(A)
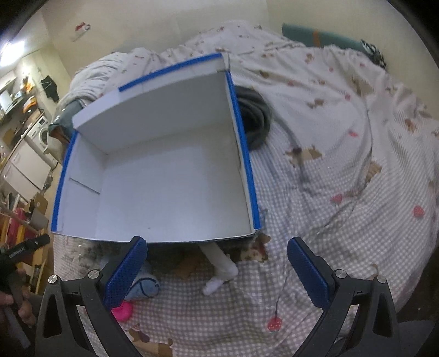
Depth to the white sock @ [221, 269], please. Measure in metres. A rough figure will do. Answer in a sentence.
The white sock @ [221, 269] appears at a camera distance of 0.18 m.
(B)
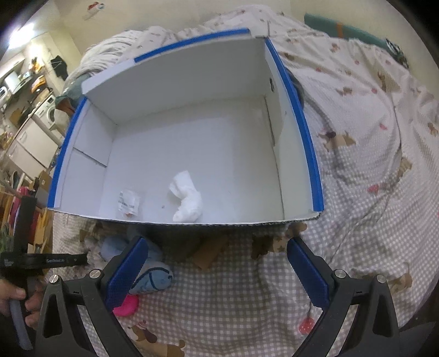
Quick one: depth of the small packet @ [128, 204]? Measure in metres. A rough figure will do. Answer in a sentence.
Relative to the camera, the small packet @ [128, 204] sits at a depth of 0.25 m.
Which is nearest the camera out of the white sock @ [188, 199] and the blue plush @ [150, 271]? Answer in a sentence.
Looking at the white sock @ [188, 199] and the blue plush @ [150, 271], the camera sits closer to the blue plush.
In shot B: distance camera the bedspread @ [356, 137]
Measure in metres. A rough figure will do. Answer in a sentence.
From where the picture was taken, the bedspread @ [356, 137] is about 0.22 m away.
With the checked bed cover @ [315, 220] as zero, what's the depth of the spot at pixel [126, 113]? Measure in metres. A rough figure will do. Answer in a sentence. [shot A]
Relative to the checked bed cover @ [315, 220], the spot at pixel [126, 113] is further back by 0.06 m.
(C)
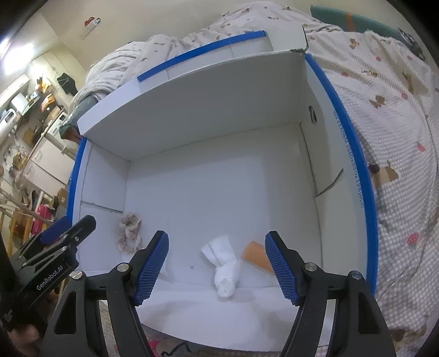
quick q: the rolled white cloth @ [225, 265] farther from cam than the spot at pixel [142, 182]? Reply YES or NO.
NO.
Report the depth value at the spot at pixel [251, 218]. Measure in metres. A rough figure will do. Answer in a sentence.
The spot at pixel [251, 218] appears at a camera distance of 0.21 m.
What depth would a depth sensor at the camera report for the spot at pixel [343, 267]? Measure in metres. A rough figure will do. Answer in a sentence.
Relative to the camera, the spot at pixel [343, 267] sits at a depth of 0.10 m.
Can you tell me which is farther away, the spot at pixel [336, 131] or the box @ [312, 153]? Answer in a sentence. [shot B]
Comparing how far the spot at pixel [336, 131] and the box @ [312, 153] are from the camera, the farther is the spot at pixel [336, 131].
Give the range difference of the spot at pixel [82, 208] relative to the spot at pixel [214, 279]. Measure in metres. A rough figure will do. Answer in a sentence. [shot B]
The depth of the spot at pixel [82, 208] minus the depth of the spot at pixel [214, 279] comes out to 0.06 m.
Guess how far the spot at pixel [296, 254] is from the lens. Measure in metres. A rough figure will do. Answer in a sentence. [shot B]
Relative to the camera, the spot at pixel [296, 254] sits at a depth of 0.09 m.
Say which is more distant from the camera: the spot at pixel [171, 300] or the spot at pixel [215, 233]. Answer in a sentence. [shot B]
Given the spot at pixel [171, 300] and the spot at pixel [215, 233], the farther one from the lens is the spot at pixel [215, 233].
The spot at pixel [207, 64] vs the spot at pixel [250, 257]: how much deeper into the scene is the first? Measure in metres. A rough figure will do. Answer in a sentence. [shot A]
The range offset of the spot at pixel [207, 64] beyond the spot at pixel [250, 257] is 0.16 m.
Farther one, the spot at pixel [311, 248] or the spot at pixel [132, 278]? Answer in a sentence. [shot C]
Of the two, the spot at pixel [311, 248] and the spot at pixel [132, 278], the farther is the spot at pixel [311, 248].
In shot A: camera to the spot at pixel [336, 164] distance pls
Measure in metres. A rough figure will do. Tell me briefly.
The depth of the spot at pixel [336, 164] is 0.25 m.
